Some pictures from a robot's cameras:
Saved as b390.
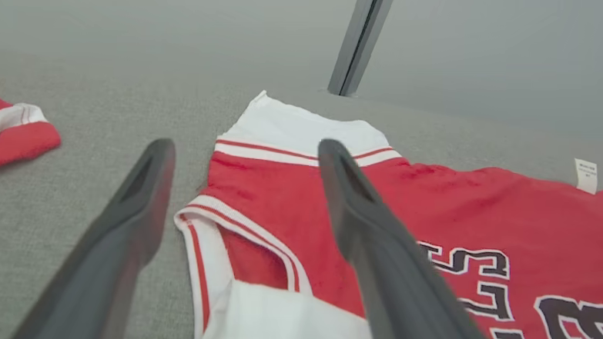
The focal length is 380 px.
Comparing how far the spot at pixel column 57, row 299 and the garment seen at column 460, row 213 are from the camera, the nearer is the spot at pixel column 57, row 299.
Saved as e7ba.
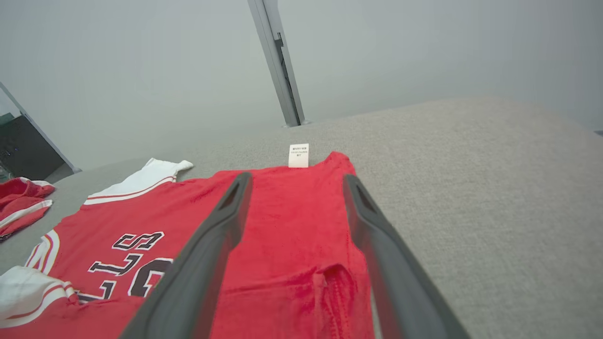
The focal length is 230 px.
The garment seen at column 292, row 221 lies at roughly 8.9 in from the camera.
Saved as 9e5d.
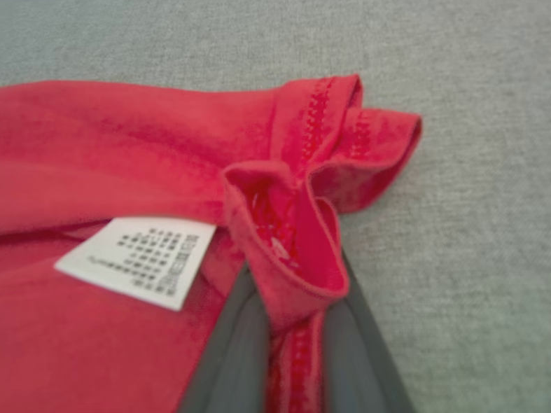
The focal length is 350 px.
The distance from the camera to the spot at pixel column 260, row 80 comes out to 5.1 in.
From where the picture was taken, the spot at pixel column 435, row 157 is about 3.9 in away.
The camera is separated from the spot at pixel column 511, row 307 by 3.0 in.
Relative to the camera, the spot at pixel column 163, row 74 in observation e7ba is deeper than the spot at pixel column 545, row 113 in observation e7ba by 15.6 in.
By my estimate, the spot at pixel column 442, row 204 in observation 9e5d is 3.6 in from the camera.
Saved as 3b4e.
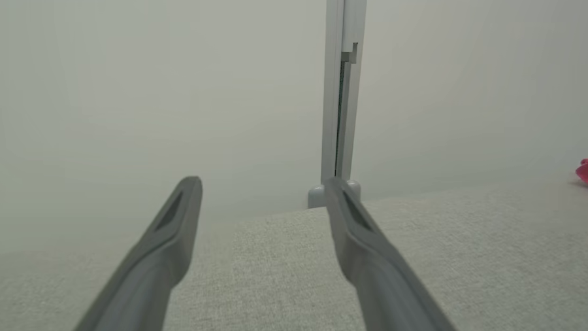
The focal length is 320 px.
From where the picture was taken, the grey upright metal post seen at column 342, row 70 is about 22.5 in away.
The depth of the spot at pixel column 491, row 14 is 22.8 in.
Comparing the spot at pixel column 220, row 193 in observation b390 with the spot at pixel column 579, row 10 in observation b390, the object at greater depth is the spot at pixel column 579, row 10 in observation b390.
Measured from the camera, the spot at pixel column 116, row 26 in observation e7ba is 24.3 in away.
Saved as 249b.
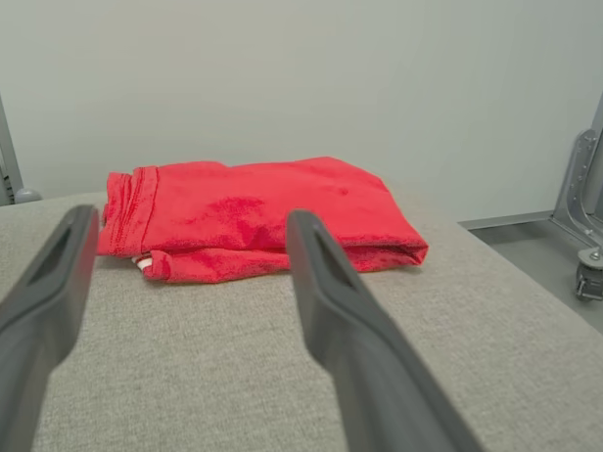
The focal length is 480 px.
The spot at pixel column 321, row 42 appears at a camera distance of 27.5 in.
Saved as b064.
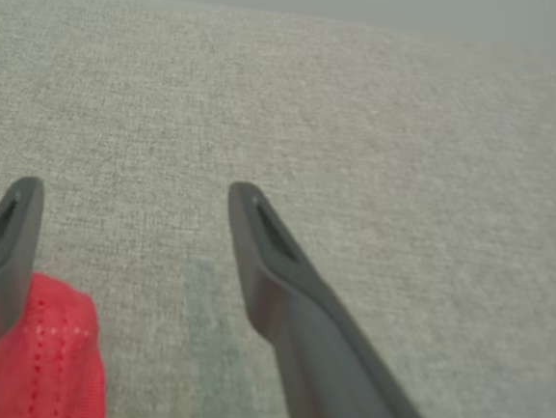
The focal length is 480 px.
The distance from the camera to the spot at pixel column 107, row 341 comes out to 4.2 in.
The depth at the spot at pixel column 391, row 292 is 5.7 in.
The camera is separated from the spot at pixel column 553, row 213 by 7.4 in.
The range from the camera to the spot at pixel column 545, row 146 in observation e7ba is 9.3 in.
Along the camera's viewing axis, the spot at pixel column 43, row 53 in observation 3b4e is 17.0 in out.
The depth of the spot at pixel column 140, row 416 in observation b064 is 4.0 in.
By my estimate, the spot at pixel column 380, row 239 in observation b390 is 3.1 in from the camera.
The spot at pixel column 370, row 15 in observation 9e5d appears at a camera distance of 5.6 in.
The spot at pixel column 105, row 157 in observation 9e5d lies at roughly 4.6 in from the camera.
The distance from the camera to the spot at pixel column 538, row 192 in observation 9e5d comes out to 3.5 in.
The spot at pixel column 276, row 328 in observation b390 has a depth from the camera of 7.1 in.
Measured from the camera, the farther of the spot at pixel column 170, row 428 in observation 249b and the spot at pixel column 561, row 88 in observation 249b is the spot at pixel column 561, row 88 in observation 249b.
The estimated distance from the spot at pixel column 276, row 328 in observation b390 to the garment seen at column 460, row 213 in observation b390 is 7.5 in.
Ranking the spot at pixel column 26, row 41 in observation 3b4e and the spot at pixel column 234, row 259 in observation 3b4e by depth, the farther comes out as the spot at pixel column 26, row 41 in observation 3b4e.
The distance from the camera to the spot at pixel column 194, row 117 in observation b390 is 13.4 in.
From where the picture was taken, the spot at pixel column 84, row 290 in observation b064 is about 4.4 in away.
